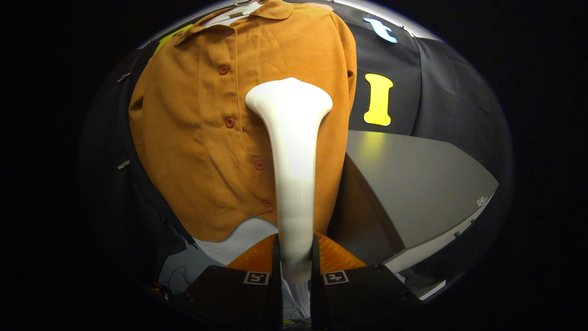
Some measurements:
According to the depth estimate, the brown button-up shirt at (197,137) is 19 cm from the camera.
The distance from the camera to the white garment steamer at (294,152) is 12 cm.
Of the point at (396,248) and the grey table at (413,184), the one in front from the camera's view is the point at (396,248).
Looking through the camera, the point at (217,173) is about 22 cm away.
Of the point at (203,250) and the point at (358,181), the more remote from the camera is the point at (203,250).
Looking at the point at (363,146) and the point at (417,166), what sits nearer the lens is the point at (417,166).
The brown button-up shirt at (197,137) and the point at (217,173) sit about 7 cm from each other.
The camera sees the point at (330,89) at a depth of 17 cm.
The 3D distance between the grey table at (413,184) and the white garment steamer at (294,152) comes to 15 cm.
